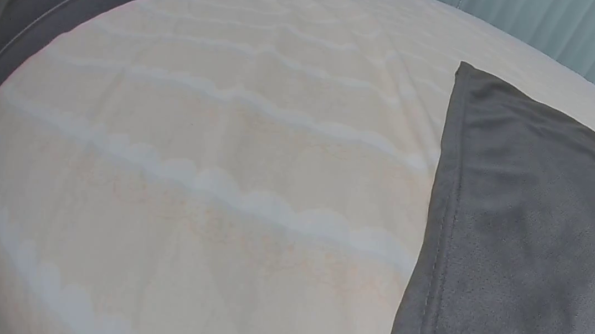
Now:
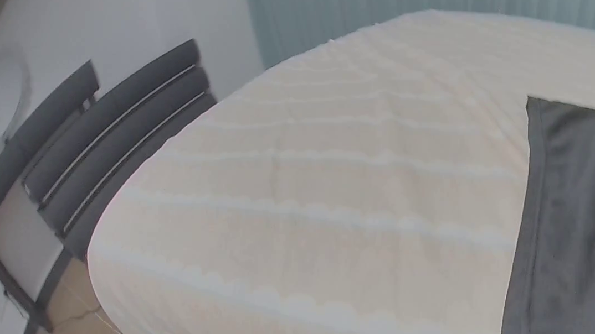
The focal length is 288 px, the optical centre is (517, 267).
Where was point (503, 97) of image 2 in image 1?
[416, 65]
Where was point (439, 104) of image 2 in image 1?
[337, 53]
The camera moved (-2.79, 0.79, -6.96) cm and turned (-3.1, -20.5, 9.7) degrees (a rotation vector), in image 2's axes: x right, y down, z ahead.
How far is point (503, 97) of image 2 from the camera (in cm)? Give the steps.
In image 1: (416, 65)
Lens distortion: too large to triangulate
Depth ≈ 35.6 cm
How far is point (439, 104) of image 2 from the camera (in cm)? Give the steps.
In image 1: (337, 53)
Lens distortion: too large to triangulate
Depth ≈ 32.1 cm
